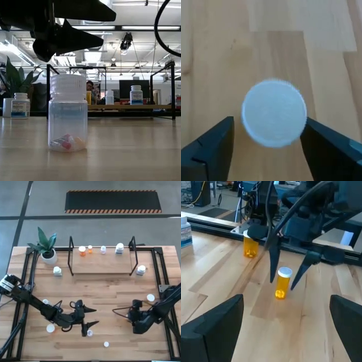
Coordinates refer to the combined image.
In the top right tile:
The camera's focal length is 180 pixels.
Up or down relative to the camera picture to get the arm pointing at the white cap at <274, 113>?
Up.

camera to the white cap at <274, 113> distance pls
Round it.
Approx. 7 centimetres.

